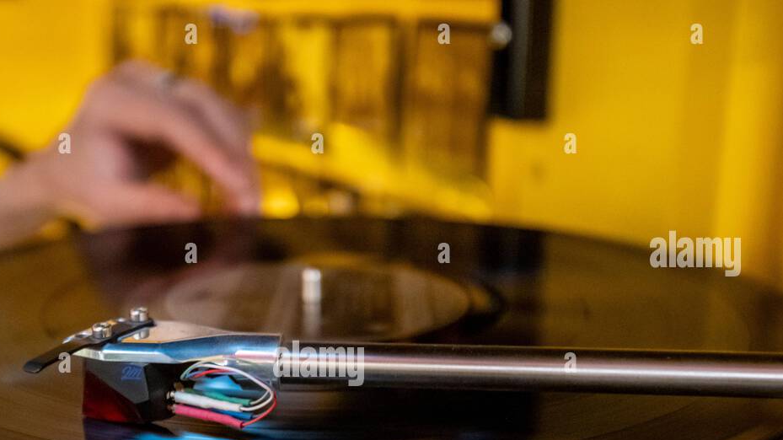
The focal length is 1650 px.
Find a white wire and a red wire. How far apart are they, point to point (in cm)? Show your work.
White wire: at (237, 371), depth ≈ 42.4 cm
Red wire: at (213, 415), depth ≈ 43.4 cm
Difference across the image ≈ 1.3 cm
Depth difference = 43.4 - 42.4 = 1.0 cm
Straight-line distance = √(difference across the image² + depth difference²) = √(1.3² + 1.0²) = 1.6 cm
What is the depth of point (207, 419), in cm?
43.6
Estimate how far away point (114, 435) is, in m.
0.439
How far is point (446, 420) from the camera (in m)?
0.457
